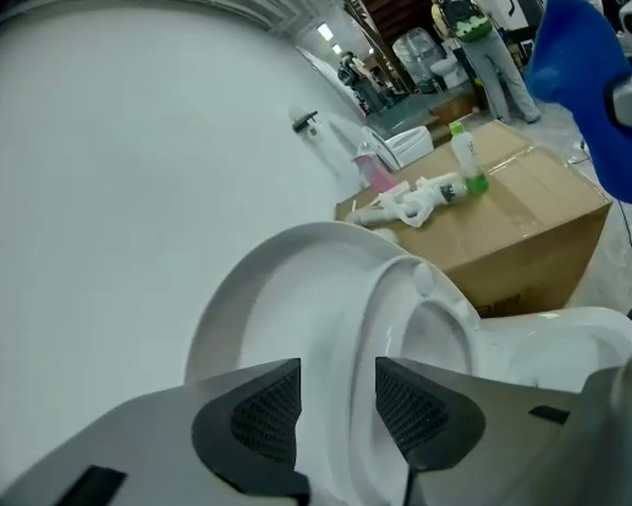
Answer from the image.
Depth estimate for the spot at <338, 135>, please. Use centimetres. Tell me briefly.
154.2 centimetres.
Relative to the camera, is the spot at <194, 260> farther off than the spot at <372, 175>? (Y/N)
N
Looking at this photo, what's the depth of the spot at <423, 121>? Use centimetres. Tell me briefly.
182.8 centimetres, roughly.
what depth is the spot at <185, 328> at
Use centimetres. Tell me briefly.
Depth: 36.2 centimetres.
